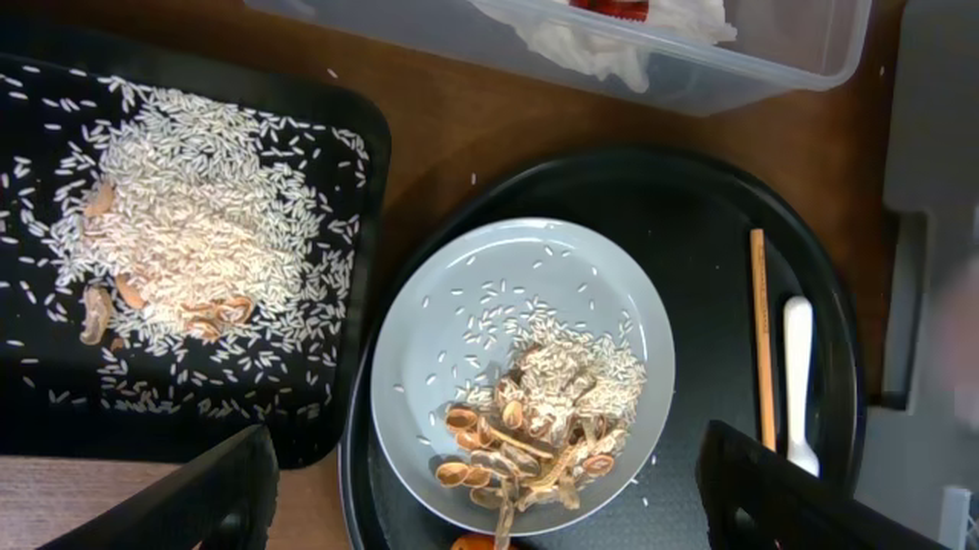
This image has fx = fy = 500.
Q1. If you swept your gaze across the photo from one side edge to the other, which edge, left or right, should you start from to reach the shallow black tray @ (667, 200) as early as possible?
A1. right

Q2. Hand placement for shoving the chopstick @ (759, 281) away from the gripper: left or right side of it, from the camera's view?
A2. left

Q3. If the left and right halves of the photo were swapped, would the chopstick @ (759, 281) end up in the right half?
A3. no

